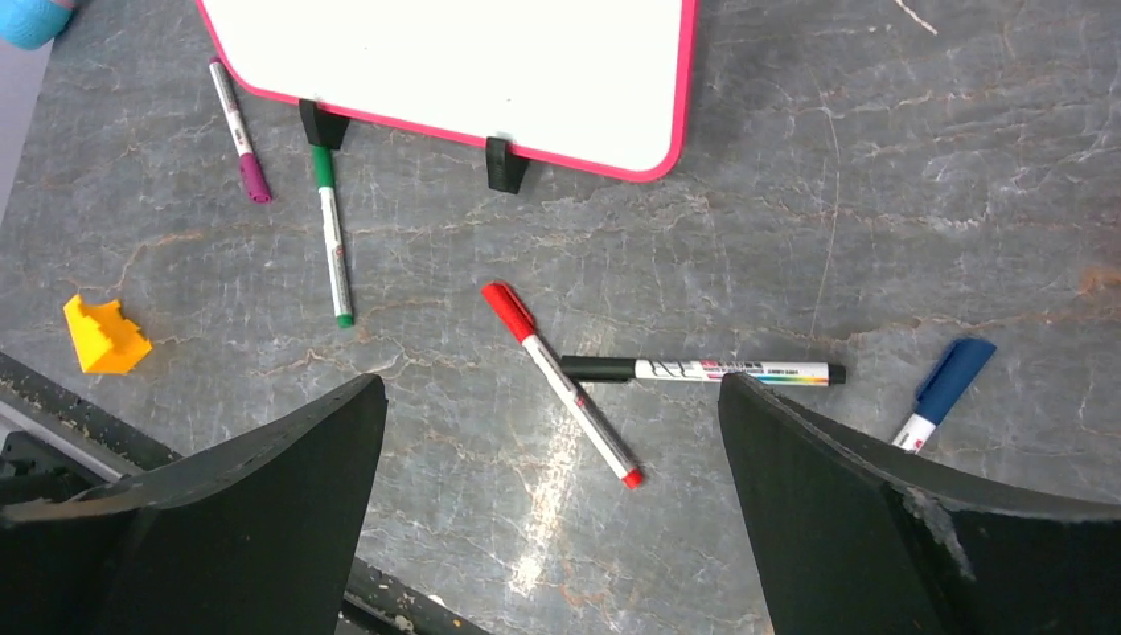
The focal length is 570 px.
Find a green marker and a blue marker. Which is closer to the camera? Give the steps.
Green marker: at (320, 155), depth: about 40.1 cm
Blue marker: at (963, 360), depth: about 24.6 cm
Comparison: 24.6 < 40.1
Closer to the camera: blue marker
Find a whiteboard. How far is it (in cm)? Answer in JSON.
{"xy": [554, 76], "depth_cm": 28.2}
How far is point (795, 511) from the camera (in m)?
0.104
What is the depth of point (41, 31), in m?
0.539
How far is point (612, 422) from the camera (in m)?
0.311
